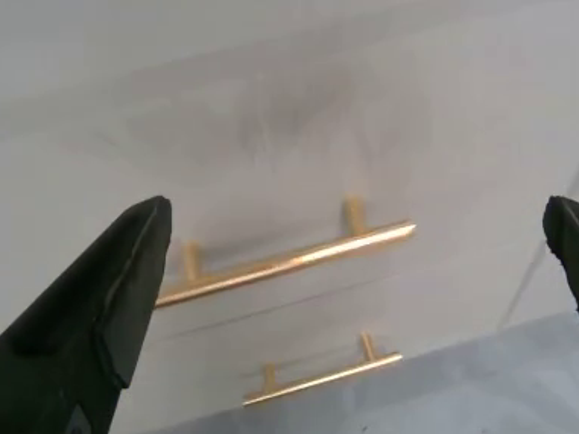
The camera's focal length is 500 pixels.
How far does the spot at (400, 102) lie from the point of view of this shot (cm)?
Approximately 22.2 centimeters.
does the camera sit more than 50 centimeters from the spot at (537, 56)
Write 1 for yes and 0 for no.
0
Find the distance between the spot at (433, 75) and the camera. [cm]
Approximately 21.3 centimeters.
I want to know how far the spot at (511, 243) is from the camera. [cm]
Approximately 36.5 centimeters.
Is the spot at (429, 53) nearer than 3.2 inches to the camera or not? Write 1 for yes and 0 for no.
0
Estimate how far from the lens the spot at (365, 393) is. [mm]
Approximately 671 millimeters.
